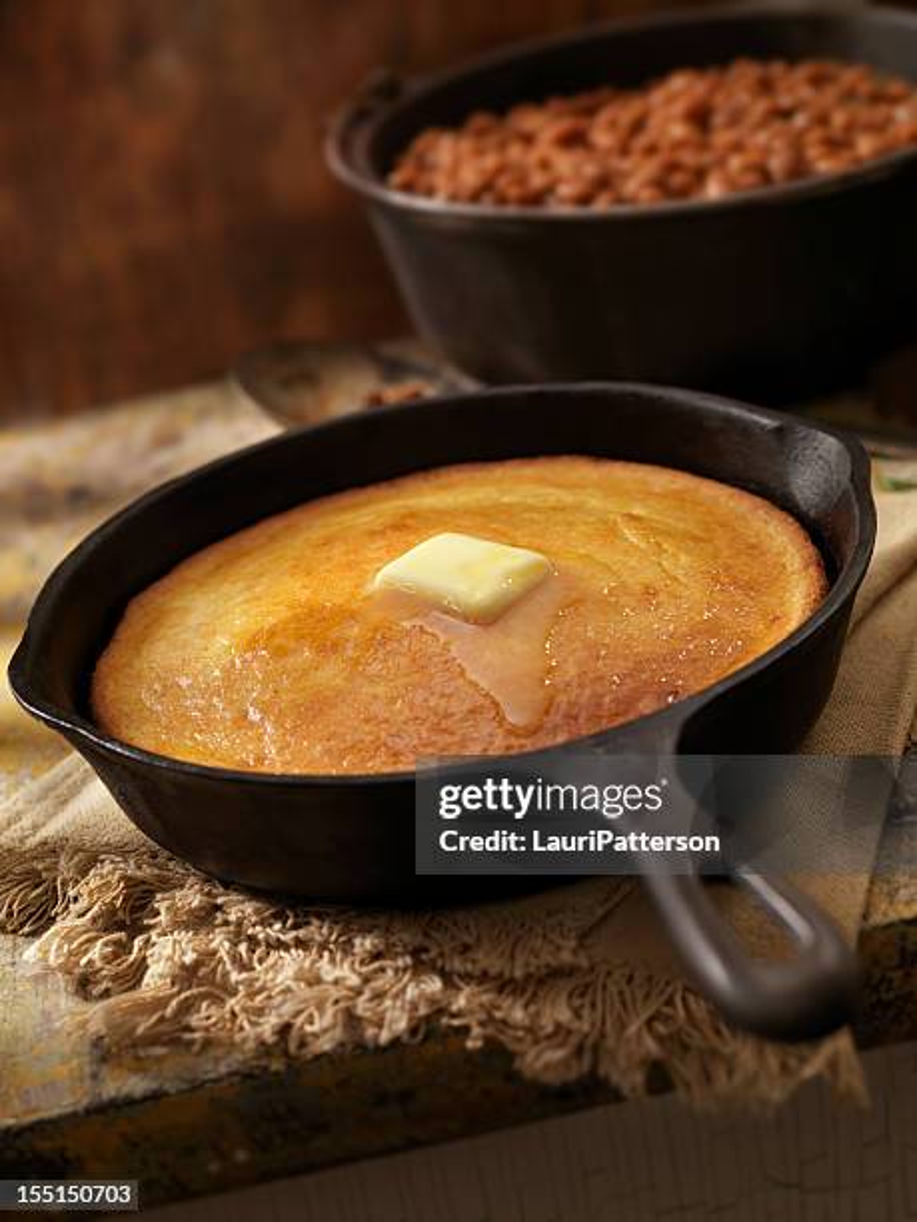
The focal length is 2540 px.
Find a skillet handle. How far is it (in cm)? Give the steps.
Location: (756, 981)
Edge pixels: (644, 881), (850, 1015)
Size in the image = √((850 - 644)² + (1015 - 881)²) = 246 px
True size ≈ 6.0 cm
Distance from the camera = focal length · true size / size in the image = 2540 · 6.0 / 246 = 62.0 cm
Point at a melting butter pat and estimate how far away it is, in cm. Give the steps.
Location: (466, 576)
Edge pixels: (376, 574), (546, 576)
Size in the image = √((546 - 376)² + (576 - 574)²) = 170 px
True size ≈ 5.2 cm
Distance from the camera = focal length · true size / size in the image = 2540 · 5.2 / 170 = 77.7 cm
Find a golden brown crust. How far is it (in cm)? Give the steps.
Location: (404, 685)
Edge pixels: (92, 685), (818, 554)
Size in the image = √((818 - 92)² + (685 - 554)²) = 738 px
True size ≈ 22.8 cm
Distance from the camera = focal length · true size / size in the image = 2540 · 22.8 / 738 = 78.5 cm
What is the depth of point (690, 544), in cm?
81.3
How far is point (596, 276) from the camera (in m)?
1.014
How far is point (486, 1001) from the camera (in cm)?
71.4
